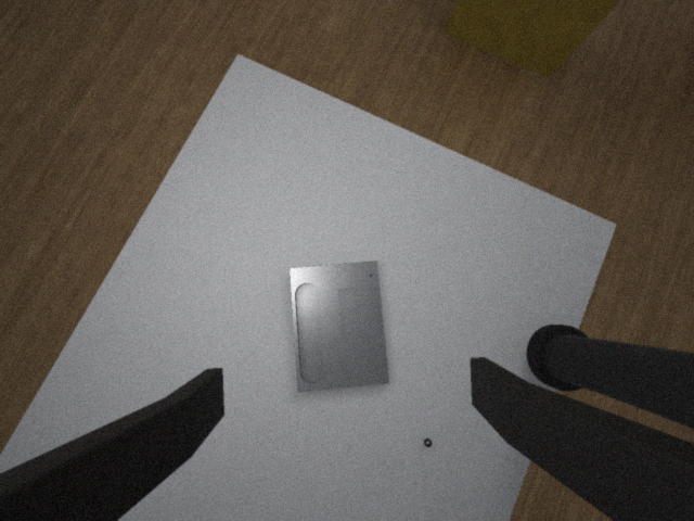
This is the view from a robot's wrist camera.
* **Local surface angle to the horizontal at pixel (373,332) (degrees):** 0
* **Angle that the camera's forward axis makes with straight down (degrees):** 8
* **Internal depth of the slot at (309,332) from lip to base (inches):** 0.5
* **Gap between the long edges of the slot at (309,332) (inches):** 1.3
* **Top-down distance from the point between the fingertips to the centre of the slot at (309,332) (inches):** 1.9
